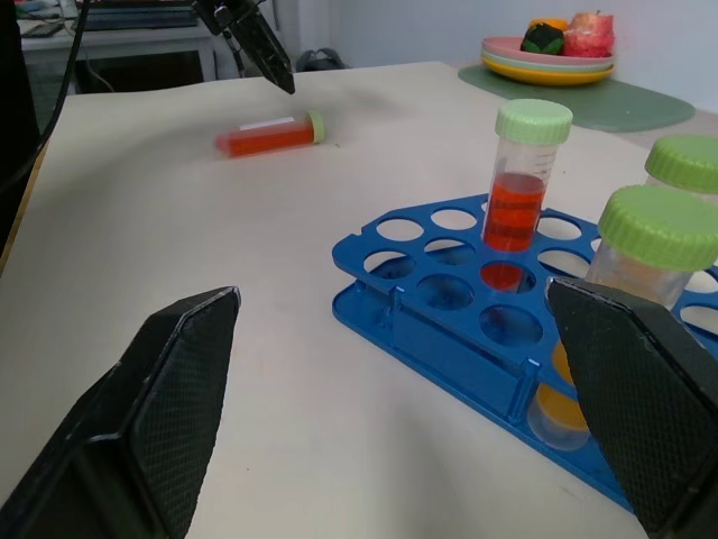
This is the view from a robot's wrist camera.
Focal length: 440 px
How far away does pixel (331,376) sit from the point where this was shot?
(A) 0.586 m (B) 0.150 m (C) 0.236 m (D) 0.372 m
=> C
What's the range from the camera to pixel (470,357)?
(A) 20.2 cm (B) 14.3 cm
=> A
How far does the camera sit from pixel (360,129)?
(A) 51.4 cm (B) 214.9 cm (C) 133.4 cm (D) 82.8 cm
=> A
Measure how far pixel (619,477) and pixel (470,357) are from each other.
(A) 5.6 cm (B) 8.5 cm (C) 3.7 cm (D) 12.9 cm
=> D
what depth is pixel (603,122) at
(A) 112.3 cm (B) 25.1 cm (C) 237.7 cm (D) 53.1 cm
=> D
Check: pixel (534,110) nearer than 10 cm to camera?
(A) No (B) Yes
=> A
